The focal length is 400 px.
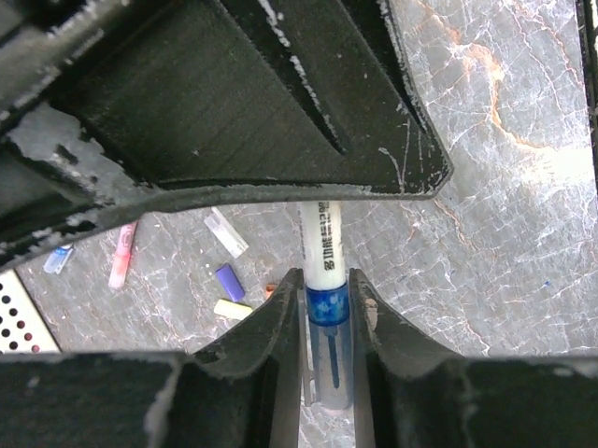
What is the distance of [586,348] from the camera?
0.837ft

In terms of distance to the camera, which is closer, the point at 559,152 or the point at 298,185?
the point at 298,185

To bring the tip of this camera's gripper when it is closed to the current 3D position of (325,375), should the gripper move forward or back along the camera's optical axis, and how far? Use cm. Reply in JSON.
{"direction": "back", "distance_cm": 3.5}

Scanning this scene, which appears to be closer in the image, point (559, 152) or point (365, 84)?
point (365, 84)

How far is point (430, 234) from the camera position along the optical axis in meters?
0.27

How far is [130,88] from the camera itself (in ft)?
0.22

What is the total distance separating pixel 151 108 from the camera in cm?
7.0

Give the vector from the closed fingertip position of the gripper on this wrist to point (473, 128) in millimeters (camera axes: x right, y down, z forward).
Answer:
(97, -78, 91)

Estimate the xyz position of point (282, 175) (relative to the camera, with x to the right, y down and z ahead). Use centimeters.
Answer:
(-0.3, -1.0, 8.4)

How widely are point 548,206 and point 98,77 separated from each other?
0.25 metres

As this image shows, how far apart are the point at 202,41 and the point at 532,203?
23.5cm

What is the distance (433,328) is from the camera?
293 mm

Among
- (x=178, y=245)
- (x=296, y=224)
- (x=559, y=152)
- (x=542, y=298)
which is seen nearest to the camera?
(x=559, y=152)

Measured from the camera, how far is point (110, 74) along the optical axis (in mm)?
66

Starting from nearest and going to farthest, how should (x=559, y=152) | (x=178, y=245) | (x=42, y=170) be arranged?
(x=42, y=170)
(x=559, y=152)
(x=178, y=245)

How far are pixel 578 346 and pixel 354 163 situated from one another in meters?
0.26

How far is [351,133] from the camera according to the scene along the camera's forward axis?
9.0cm

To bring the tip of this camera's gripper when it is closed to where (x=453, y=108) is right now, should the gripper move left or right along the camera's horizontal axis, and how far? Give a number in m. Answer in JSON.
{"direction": "right", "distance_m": 0.085}

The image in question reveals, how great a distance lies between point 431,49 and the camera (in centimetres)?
23.5

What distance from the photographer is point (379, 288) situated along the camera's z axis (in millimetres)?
298

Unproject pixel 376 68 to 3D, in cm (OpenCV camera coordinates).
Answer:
(1.8, -3.5, 9.0)

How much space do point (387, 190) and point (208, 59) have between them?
5.0 cm

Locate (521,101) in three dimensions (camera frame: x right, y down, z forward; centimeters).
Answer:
(13.0, -7.2, 22.5)

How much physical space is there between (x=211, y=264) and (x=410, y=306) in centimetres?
16.9

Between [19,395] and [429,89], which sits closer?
[19,395]

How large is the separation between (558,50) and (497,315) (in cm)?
17.1

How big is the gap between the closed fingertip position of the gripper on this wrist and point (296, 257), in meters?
0.17
